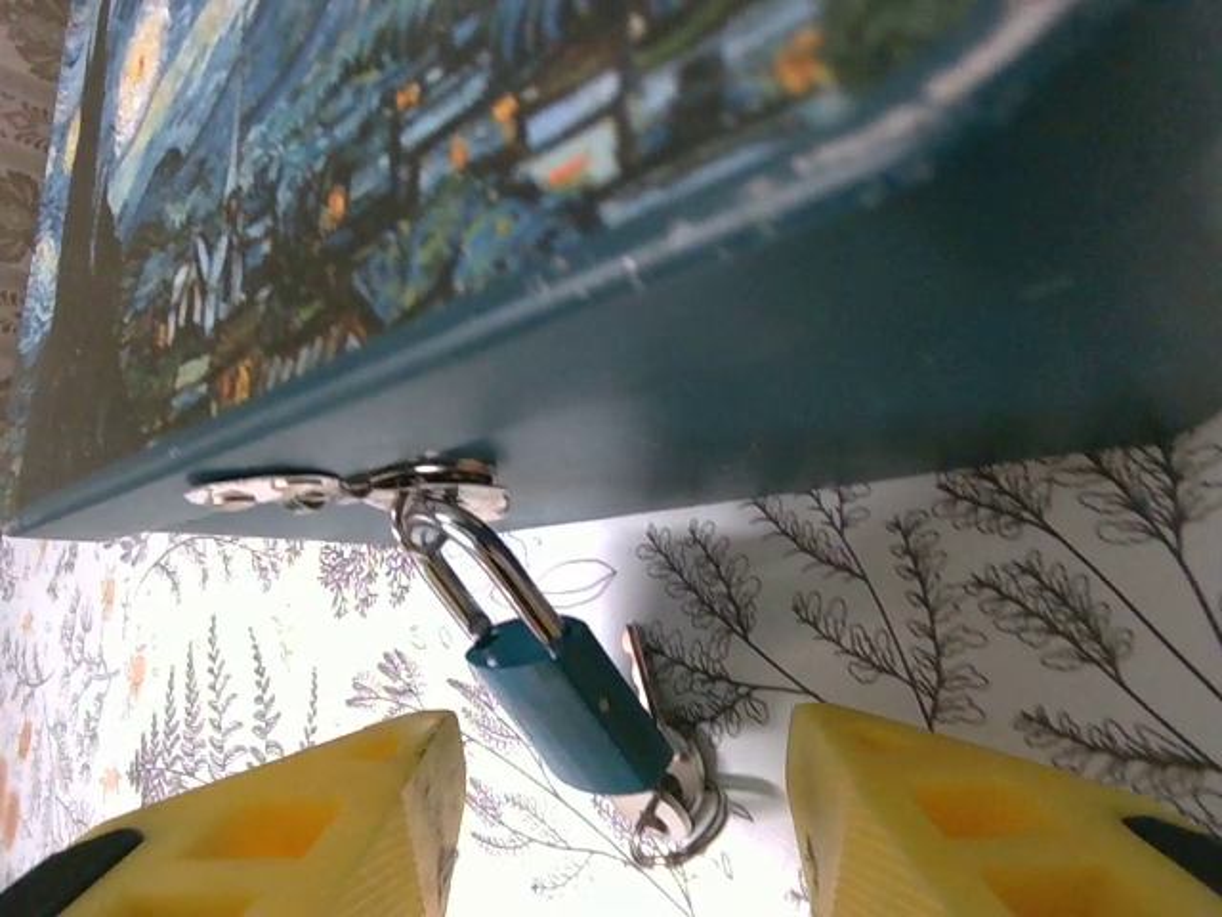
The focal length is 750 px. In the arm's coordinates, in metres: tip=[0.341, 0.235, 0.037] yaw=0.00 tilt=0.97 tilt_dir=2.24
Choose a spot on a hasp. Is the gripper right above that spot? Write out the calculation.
Hasp: at (344, 488)
Going straight down, the gripper lands at: (684, 734)
Error right in the picture ≈ -0.008 m
Error up in the picture ≈ 0.028 m
Picture right, in the arm's axes = (cos(yaw), sin(yaw)) = (cos(0.00), sin(0.00)) = (1.000, 0.000)
Picture up, in the arm's axes = (-sin(yaw), cos(yaw)) = (0.000, 1.000)
Move = error right × picture right + error up × picture up = -0.008 × (1.000, 0.000) + 0.028 × (0.000, 1.000) = (-0.008, 0.028) m
Target = tip + move = (0.341, 0.235) + (-0.008, 0.028) = (0.333, 0.263) m
Length of the move = √((-0.008)² + 0.028²) = 0.029 m
Lined up (within 0.02 m)? 0.029 ≥ 0.02, so no
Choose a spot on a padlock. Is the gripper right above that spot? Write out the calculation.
Padlock: at (566, 703)
Going straight down, the gripper lands at: (684, 734)
Error right in the picture ≈ -0.009 m
Error up in the picture ≈ 0.004 m
Picture right, in the arm's axes = (cos(yaw), sin(yaw)) = (cos(0.00), sin(0.00)) = (1.000, 0.000)
Picture up, in the arm's axes = (-sin(yaw), cos(yaw)) = (0.000, 1.000)
Move = error right × picture right + error up × picture up = -0.009 × (1.000, 0.000) + 0.004 × (0.000, 1.000) = (-0.009, 0.004) m
Target = tip + move = (0.341, 0.235) + (-0.009, 0.004) = (0.332, 0.239) m
Length of the move = √((-0.009)² + 0.004²) = 0.010 m
Lined up (within 0.02 m)? 0.010 < 0.02, so yes
